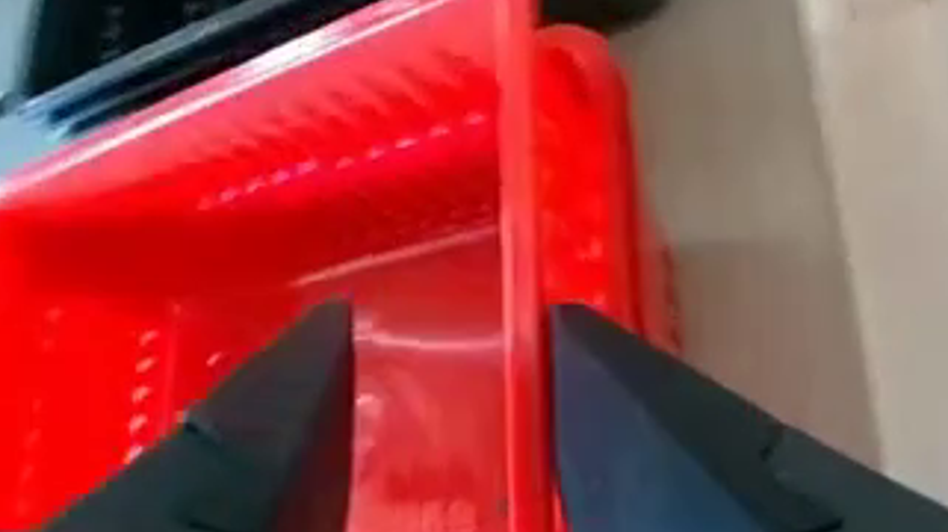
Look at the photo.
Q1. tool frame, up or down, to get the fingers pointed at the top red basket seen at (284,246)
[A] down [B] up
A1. [A] down

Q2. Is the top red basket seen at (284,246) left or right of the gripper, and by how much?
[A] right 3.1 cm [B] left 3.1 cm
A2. [B] left 3.1 cm

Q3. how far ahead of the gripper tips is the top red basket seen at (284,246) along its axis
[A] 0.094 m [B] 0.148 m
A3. [A] 0.094 m

